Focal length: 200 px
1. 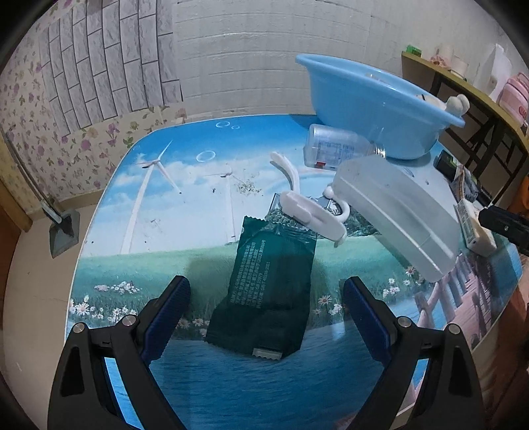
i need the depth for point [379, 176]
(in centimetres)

It's 13.2 cm away.

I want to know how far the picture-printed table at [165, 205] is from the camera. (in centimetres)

I'd say 15.9 cm.

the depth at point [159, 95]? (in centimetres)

Somewhere near 56.6 cm.

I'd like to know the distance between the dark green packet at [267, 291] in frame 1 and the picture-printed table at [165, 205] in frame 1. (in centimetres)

I get 11.4 cm.

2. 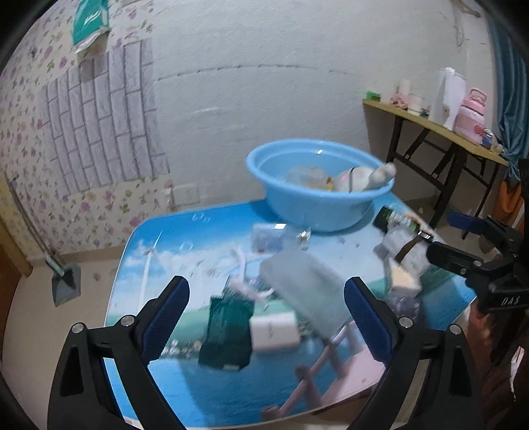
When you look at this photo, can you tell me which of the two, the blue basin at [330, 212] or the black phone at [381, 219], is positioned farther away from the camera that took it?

That would be the black phone.

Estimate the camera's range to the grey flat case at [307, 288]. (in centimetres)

About 20.0 cm from the camera.

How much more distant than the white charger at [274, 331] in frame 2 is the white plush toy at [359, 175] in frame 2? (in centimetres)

10.2 cm.

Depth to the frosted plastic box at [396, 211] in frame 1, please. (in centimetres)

Its depth is about 11.2 cm.

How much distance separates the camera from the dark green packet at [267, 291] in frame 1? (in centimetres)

It's roughly 10.6 cm from the lens.

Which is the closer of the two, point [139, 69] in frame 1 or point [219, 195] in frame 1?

Pretty sure it's point [219, 195] in frame 1.

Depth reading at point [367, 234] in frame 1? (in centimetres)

I'd say 14.2 cm.

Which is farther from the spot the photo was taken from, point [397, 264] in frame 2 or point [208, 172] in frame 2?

I'd go with point [208, 172] in frame 2.

